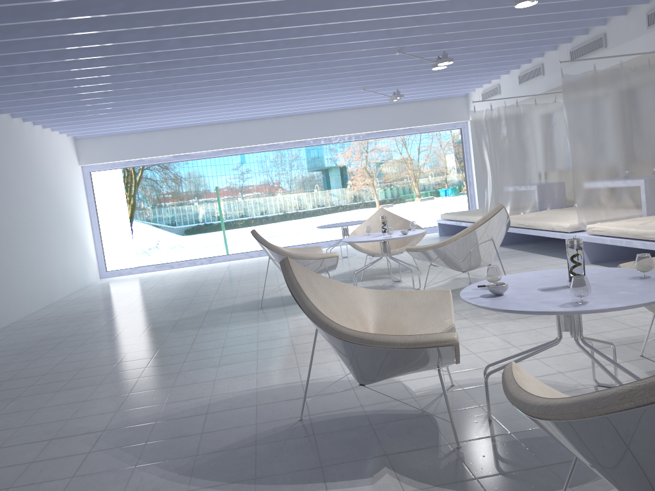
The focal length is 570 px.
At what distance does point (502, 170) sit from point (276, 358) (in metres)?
5.21

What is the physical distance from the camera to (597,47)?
254 inches

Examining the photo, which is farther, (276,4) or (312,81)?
(312,81)

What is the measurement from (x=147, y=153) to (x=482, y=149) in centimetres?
566

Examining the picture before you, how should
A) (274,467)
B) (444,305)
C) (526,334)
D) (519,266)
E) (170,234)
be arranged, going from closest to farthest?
1. (274,467)
2. (444,305)
3. (526,334)
4. (519,266)
5. (170,234)

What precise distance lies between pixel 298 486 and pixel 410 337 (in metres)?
0.66

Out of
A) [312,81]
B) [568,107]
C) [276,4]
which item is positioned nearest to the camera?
[276,4]

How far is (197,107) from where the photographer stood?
8173 mm

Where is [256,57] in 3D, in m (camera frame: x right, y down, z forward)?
(-0.73, -1.94, 5.84)

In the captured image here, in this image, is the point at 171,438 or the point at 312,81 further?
the point at 312,81

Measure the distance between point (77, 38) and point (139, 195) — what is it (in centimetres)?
723

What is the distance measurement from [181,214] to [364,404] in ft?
31.8

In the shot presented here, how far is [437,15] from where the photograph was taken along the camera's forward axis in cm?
533

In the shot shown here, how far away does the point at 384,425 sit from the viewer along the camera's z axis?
2439 millimetres

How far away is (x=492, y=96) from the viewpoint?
935cm

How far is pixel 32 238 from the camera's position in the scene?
24.1 ft

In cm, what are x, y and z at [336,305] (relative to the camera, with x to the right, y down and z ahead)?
(4, 28, 266)

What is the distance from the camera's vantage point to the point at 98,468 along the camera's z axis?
2.38 metres

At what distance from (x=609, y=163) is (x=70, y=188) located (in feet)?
25.4

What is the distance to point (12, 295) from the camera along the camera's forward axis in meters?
6.57

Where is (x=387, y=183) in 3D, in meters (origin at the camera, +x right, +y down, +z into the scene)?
(1.29, -1.34, 12.20)

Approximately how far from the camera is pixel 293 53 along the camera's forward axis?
588 centimetres
